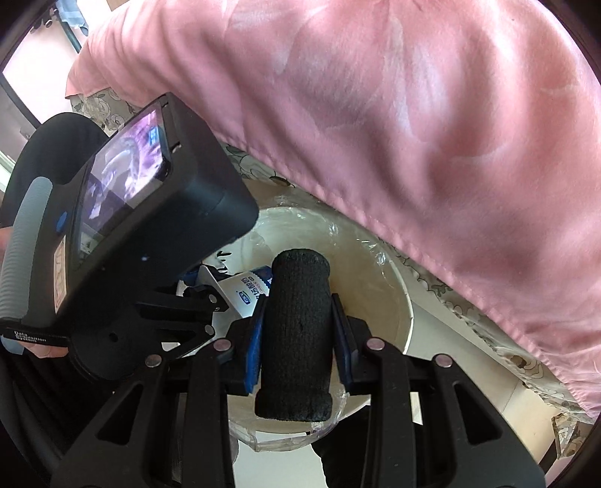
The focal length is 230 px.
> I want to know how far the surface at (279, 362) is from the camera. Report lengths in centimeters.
8.1 centimeters
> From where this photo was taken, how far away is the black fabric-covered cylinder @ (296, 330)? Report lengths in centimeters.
8.8 centimeters
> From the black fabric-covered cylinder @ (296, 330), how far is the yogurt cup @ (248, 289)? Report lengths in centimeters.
8.2 centimeters
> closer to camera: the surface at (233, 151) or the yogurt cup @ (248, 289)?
The yogurt cup @ (248, 289)
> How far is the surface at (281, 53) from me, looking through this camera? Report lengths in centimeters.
7.0 centimeters
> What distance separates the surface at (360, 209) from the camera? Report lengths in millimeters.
124 millimeters
